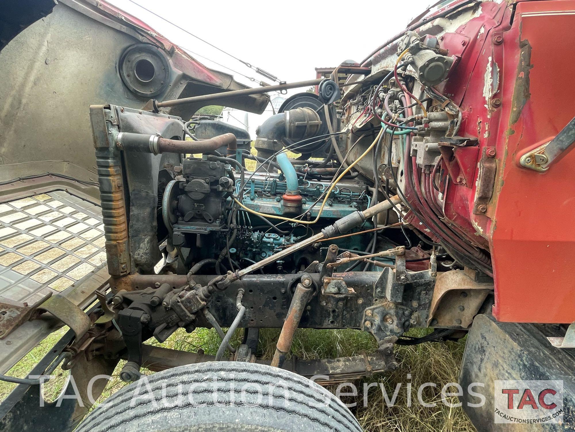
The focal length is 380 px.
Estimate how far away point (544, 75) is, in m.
1.076
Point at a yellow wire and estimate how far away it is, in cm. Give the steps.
Position in the image: (326, 194)
Opposite edges: (258, 215), (383, 131)
Size in pixels = sqrt((383 - 258)^2 + (215 - 131)^2) = 151 px
True size ≈ 81.3 cm
Depth = focal length * true size / size in pixels = 380 * 81.3 / 151 = 204.6 cm
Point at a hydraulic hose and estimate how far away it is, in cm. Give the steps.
Position in the image: (232, 326)
Opposite edges: (218, 361), (243, 289)
Size in pixels = sqrt((243 - 218)^2 + (361 - 289)^2) = 76 px
True size ≈ 29.3 cm
Depth = focal length * true size / size in pixels = 380 * 29.3 / 76 = 146.5 cm
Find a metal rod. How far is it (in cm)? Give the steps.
Position in the image: (238, 92)
Opposite edges: (155, 105), (323, 79)
Size in pixels = sqrt((323 - 155)^2 + (105 - 79)^2) = 170 px
True size ≈ 111.7 cm
Depth = focal length * true size / size in pixels = 380 * 111.7 / 170 = 249.7 cm
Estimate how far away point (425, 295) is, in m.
1.541
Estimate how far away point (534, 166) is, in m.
1.087
